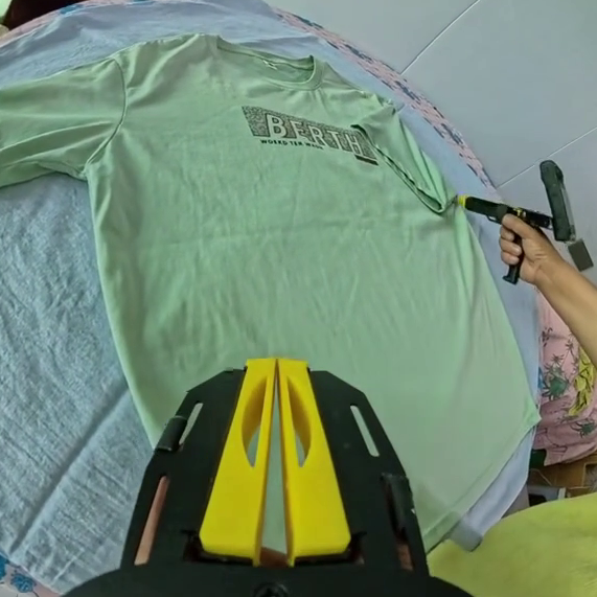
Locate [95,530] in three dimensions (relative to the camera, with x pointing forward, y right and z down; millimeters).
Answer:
(151, -166, 180)

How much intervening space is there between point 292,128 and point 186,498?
1.755 ft

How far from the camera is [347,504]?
0.060 meters

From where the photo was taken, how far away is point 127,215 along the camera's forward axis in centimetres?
27.3

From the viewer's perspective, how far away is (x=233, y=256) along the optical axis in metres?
0.316

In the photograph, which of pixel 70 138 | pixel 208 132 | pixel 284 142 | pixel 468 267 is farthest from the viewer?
pixel 468 267

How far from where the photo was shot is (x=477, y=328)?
1.665 feet

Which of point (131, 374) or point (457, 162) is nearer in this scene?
point (131, 374)

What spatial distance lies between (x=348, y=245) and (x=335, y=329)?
13.3 centimetres

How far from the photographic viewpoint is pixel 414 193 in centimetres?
57.7

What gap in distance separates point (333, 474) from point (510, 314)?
0.781 m

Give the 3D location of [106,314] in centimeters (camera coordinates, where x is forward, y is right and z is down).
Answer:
(23.3, -17.3, 0.7)

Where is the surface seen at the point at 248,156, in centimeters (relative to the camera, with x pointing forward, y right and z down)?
(39.4, -6.5, -20.1)

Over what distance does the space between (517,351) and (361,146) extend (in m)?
0.550

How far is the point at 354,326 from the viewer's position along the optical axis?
35.8 cm

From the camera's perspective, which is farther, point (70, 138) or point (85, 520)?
point (70, 138)

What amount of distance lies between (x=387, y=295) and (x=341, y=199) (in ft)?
0.527

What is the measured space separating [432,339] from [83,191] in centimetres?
49.7

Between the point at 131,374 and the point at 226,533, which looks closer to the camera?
the point at 226,533

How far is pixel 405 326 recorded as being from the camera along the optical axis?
0.404m

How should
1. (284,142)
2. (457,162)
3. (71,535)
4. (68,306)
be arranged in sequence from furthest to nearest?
(457,162) > (284,142) > (68,306) > (71,535)

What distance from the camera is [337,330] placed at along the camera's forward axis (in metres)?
0.342

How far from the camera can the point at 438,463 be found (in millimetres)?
346
